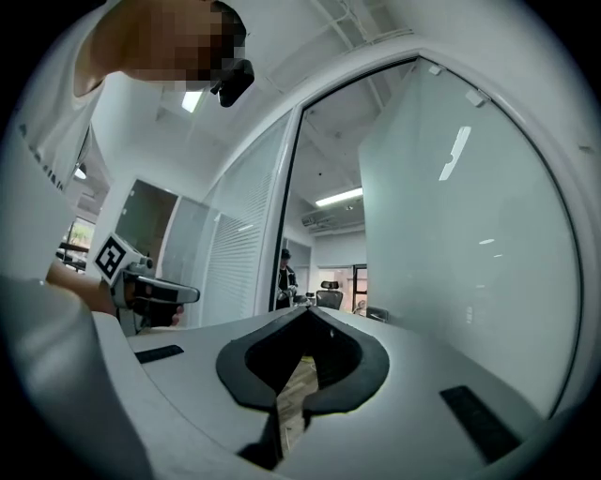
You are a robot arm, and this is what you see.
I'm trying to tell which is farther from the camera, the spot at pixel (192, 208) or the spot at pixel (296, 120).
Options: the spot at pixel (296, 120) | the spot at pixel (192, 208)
the spot at pixel (192, 208)

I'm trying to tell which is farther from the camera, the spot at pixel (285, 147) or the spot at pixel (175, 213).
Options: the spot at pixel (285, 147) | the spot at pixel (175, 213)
the spot at pixel (175, 213)

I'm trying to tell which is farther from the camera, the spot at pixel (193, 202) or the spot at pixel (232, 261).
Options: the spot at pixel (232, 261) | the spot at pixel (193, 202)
the spot at pixel (193, 202)

